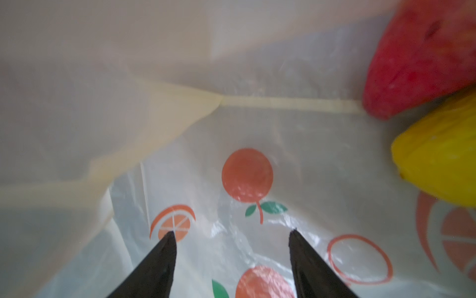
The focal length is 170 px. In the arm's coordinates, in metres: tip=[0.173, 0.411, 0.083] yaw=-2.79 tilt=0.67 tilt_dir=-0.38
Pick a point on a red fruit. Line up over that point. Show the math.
Red fruit: pixel (424, 62)
Where the gripper would land: (267, 202)
Offset right in the image ≈ 0.085 m
Offset up in the image ≈ 0.086 m
Image right, in the arm's axes = (cos(yaw), sin(yaw)) = (cos(-2.79), sin(-2.79)) = (-0.939, -0.344)
Image up, in the arm's axes = (-sin(yaw), cos(yaw)) = (0.344, -0.939)
Move = offset right · image right + offset up · image up = 0.085 · (-0.939, -0.344) + 0.086 · (0.344, -0.939) = (-0.050, -0.110) m
Target = tip + move = (0.173, 0.411) + (-0.050, -0.110) = (0.123, 0.301) m
Distance to move = √((-0.050)² + (-0.110)²) = 0.121 m
Lined up before the move (within 0.02 m)? 0.121 ≥ 0.02, so no
